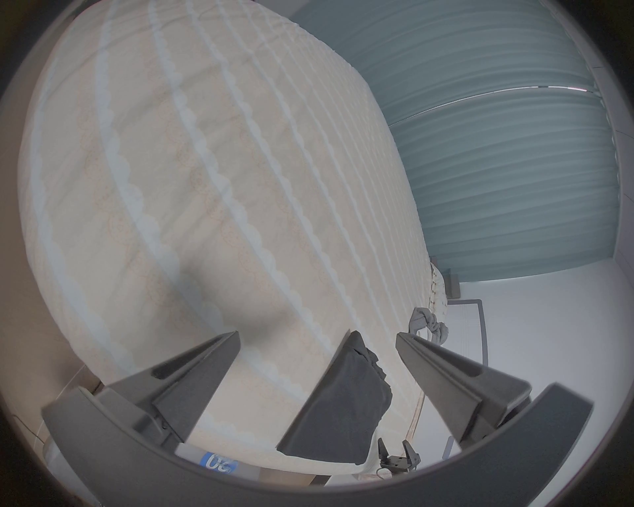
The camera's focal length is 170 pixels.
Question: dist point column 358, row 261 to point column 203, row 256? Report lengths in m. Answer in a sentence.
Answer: Point column 358, row 261 and point column 203, row 256 are 0.256 m apart.

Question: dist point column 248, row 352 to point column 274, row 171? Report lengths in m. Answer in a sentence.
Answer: Point column 248, row 352 and point column 274, row 171 are 0.199 m apart.

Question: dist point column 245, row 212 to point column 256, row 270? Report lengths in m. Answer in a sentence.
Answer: Point column 245, row 212 and point column 256, row 270 are 0.058 m apart.

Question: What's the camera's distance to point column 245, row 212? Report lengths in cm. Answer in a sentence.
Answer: The distance between the lens and point column 245, row 212 is 15.9 cm.

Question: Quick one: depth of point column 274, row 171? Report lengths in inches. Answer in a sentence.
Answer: Point column 274, row 171 sits 7.6 in from the camera.

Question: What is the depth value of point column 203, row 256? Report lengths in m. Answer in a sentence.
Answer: In this image, the depth of point column 203, row 256 is roughly 0.126 m.

